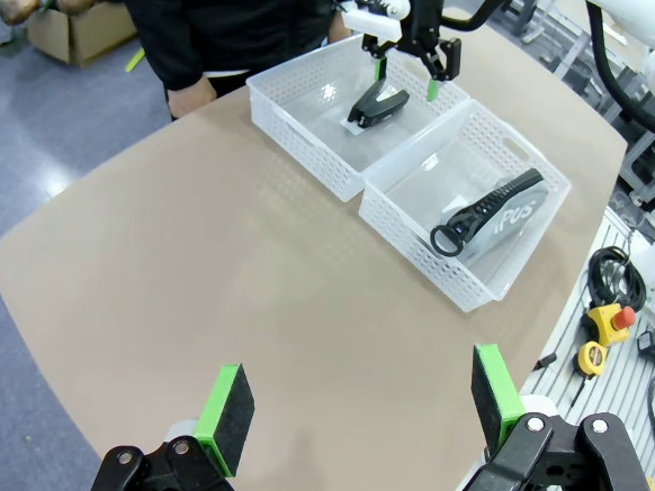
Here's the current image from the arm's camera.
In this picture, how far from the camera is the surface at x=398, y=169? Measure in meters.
0.55
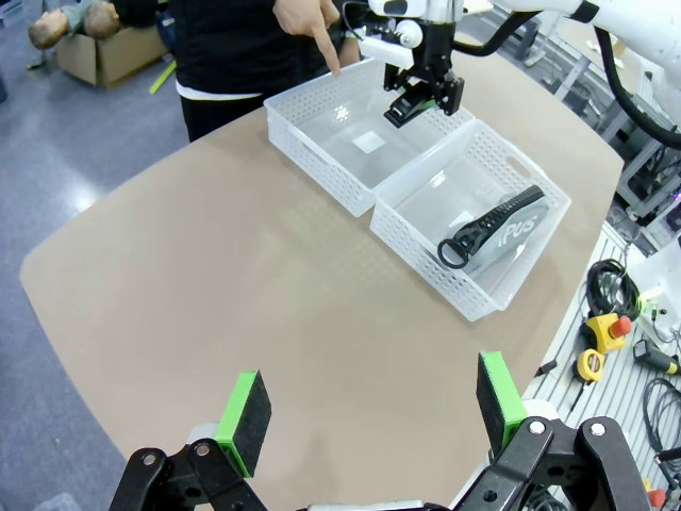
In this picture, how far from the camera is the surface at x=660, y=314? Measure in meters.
0.70
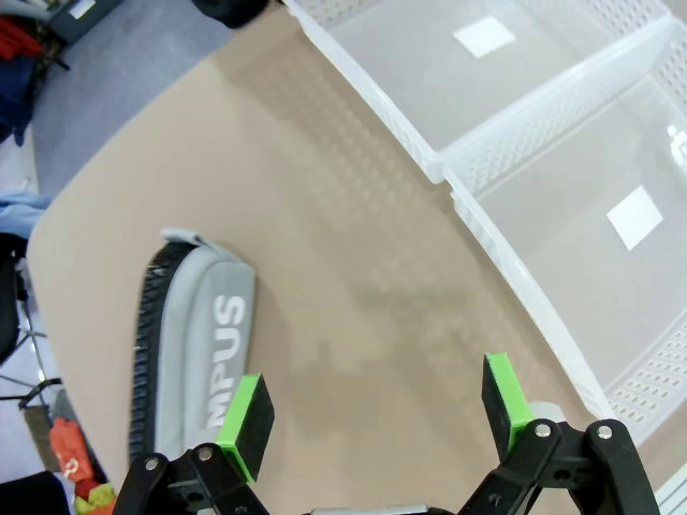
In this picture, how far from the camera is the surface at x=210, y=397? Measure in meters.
0.25
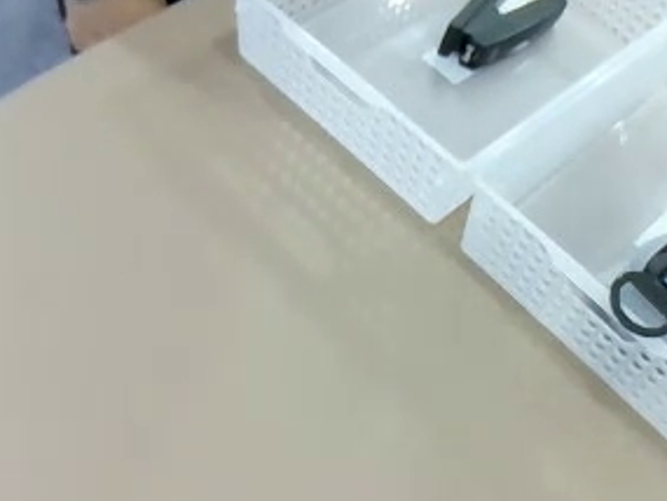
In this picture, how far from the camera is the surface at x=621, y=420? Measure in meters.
0.49
